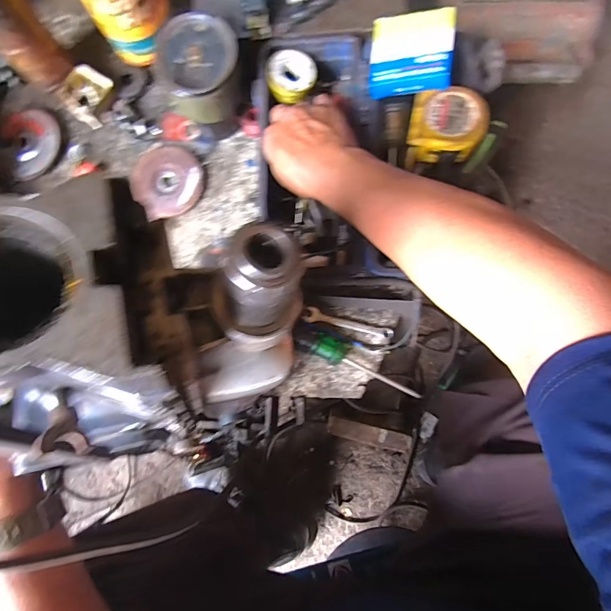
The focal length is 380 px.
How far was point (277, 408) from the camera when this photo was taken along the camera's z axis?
1.557 feet

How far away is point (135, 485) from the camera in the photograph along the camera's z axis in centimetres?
75.3

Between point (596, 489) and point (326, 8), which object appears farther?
point (326, 8)

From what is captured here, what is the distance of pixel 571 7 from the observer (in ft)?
1.687

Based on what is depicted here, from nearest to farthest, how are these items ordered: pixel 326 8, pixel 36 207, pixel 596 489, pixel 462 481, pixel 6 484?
pixel 36 207 < pixel 596 489 < pixel 6 484 < pixel 462 481 < pixel 326 8

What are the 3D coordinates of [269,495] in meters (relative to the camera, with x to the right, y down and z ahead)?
(-0.076, 0.400, 0.773)

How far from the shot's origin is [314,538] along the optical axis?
2.307 feet

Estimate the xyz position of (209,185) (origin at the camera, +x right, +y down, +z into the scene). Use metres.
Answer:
(-0.127, -0.157, 0.509)

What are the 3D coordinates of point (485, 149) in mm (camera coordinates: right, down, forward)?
(188, -162, 410)

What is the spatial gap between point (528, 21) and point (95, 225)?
0.625 m

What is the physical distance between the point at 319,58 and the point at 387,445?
2.028ft

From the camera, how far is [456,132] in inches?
15.70

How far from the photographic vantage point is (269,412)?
473 millimetres

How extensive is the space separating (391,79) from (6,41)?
0.433 meters

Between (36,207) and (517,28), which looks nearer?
(36,207)

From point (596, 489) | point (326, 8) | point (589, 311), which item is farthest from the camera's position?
point (326, 8)

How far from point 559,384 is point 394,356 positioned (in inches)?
21.64

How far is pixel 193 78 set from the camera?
16.29 inches

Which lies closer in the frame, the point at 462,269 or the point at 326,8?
the point at 462,269

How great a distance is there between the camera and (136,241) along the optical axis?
0.626 feet

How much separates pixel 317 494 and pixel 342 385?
444 millimetres

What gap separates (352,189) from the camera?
0.351 m

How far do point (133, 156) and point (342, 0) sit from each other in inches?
12.32
